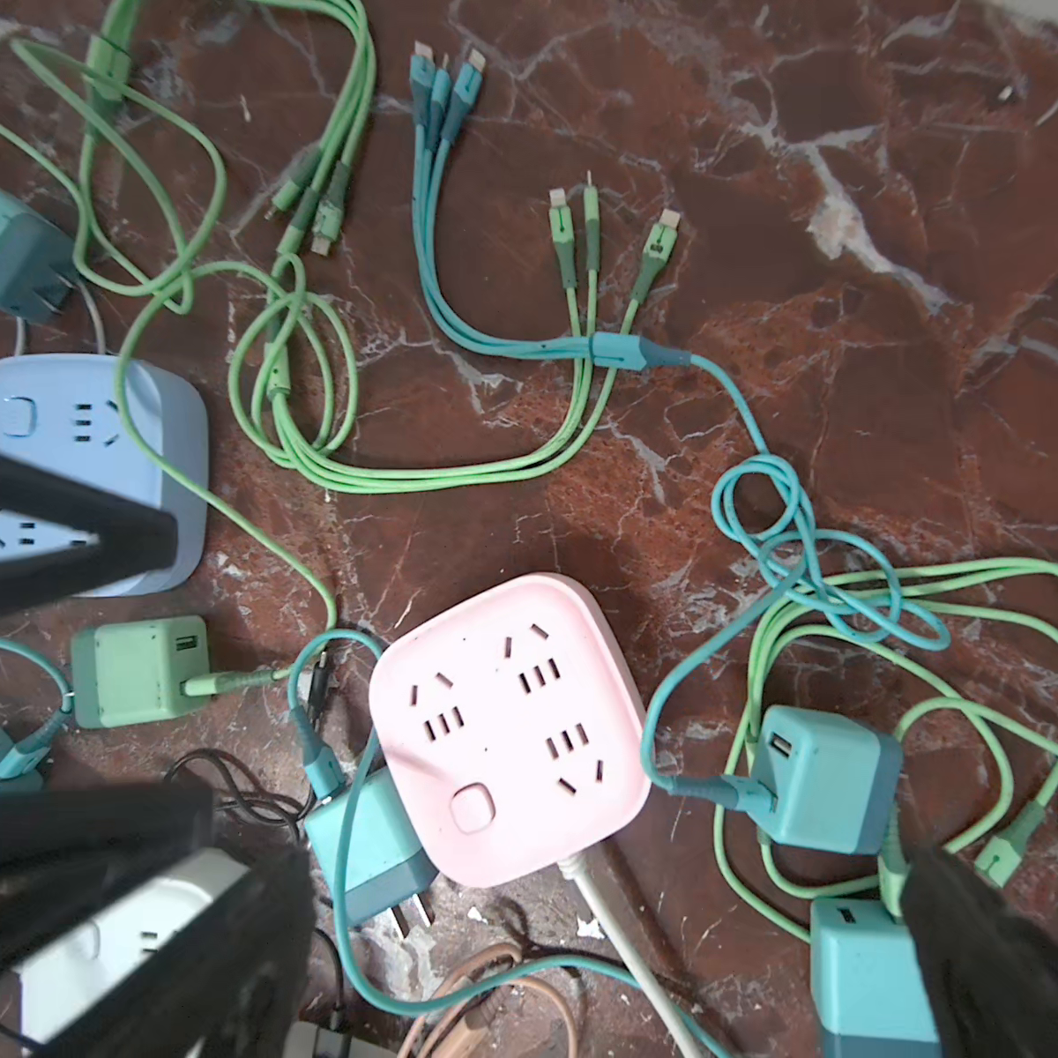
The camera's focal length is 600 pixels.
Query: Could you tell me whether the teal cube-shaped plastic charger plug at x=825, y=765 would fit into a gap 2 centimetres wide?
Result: No.
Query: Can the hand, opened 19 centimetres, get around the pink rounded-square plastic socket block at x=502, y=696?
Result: Yes.
